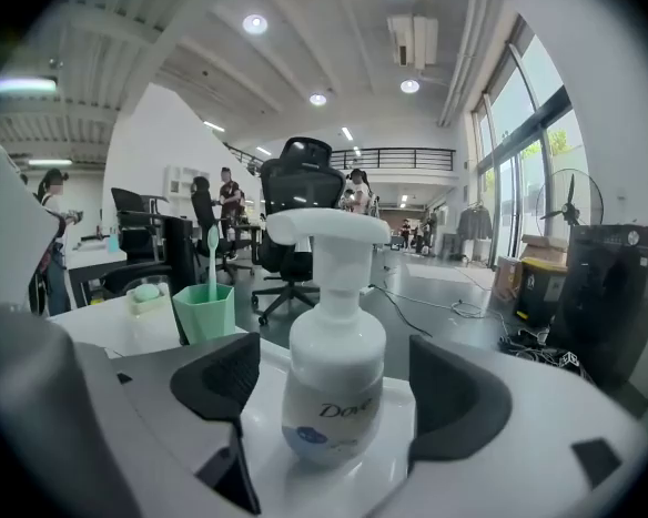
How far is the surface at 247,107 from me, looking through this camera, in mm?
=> 5102mm.
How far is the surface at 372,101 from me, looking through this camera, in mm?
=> 4637mm.
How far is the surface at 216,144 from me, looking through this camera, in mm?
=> 3450mm.
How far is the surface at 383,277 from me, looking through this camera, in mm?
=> 2353mm.
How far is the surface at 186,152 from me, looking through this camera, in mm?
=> 2795mm.
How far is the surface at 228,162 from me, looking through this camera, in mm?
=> 3911mm.
